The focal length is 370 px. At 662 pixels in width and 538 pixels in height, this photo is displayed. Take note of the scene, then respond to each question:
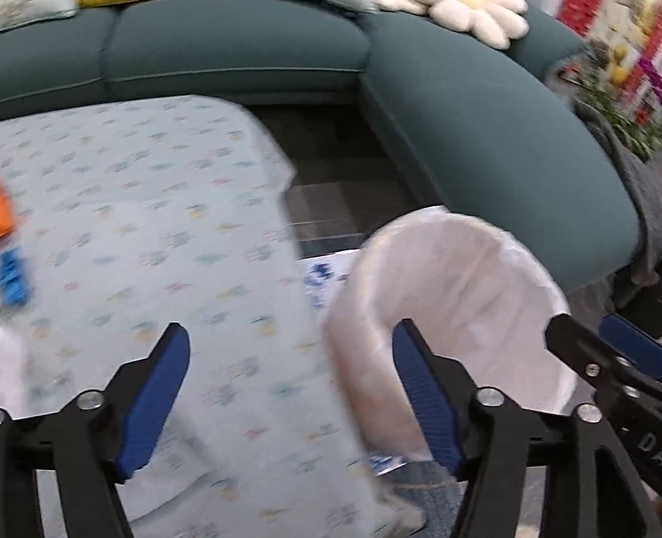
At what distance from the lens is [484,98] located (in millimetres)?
748

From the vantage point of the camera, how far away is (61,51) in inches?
23.04

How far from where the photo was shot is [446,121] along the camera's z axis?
27.12 inches

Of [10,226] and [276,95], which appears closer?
[10,226]

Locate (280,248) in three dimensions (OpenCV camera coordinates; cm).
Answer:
(-4.7, -2.0, 34.3)

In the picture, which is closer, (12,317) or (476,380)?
(12,317)

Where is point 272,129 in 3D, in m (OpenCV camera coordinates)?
(-0.191, -0.466, 1.155)

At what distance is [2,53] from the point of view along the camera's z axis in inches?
20.31

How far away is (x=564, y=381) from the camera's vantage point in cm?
29.9

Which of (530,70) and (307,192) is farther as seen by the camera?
(530,70)

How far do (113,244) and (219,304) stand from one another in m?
0.120

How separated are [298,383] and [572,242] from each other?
1.899ft

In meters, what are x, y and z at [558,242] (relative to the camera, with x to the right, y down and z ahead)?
(0.410, -0.036, 0.568)

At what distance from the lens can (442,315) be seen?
1.601 ft

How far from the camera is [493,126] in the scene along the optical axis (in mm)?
684

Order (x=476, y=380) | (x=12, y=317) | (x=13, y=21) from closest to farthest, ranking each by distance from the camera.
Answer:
(x=12, y=317) → (x=476, y=380) → (x=13, y=21)

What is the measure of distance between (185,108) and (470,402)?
0.490 metres

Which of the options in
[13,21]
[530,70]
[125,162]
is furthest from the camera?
[530,70]

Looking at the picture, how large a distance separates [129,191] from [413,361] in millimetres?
345

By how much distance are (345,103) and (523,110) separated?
0.521 meters

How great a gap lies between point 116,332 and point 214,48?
759 millimetres

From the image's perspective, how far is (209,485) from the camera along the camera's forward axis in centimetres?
21.5

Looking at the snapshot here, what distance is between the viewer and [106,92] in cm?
69.3
